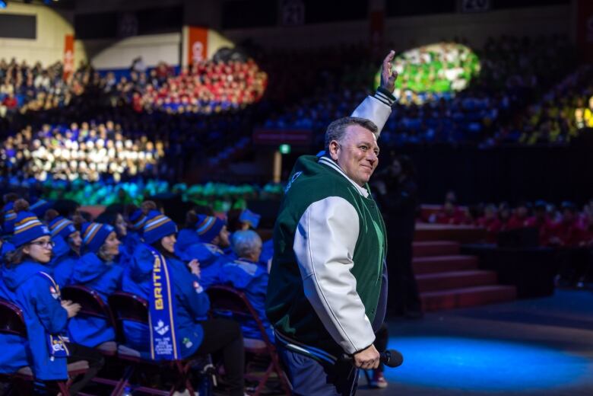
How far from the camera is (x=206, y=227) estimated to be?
830 cm

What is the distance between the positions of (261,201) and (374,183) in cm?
301

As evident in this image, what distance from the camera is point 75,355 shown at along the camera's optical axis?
620cm

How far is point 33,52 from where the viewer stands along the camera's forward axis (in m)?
42.3

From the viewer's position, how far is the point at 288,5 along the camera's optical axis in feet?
115

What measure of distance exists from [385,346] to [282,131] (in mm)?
18674

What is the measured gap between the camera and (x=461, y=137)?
22.1 meters

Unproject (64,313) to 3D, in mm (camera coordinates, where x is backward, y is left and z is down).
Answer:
(-5680, 1352, 670)

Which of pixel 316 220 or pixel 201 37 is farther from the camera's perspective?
pixel 201 37

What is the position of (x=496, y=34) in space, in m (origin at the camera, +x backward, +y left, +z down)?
(-29.12, -5.96, -4.87)

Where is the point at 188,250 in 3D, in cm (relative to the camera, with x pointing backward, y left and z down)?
(-791, 87, 42)

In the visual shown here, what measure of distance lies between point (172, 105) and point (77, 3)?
37.6ft

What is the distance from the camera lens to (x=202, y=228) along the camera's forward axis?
27.3 feet

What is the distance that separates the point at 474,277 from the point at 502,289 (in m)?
0.44

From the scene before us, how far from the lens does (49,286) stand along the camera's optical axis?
18.6 feet

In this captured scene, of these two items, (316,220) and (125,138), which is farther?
(125,138)

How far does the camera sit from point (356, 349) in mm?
3598

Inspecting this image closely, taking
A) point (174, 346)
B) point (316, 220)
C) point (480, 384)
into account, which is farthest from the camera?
point (480, 384)

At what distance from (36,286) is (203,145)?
74.9ft

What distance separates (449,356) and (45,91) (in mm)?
28149

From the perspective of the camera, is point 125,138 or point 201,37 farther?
point 201,37

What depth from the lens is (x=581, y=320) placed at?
11.9m

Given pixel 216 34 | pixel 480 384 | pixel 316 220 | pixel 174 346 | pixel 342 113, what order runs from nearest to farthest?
pixel 316 220 → pixel 174 346 → pixel 480 384 → pixel 342 113 → pixel 216 34
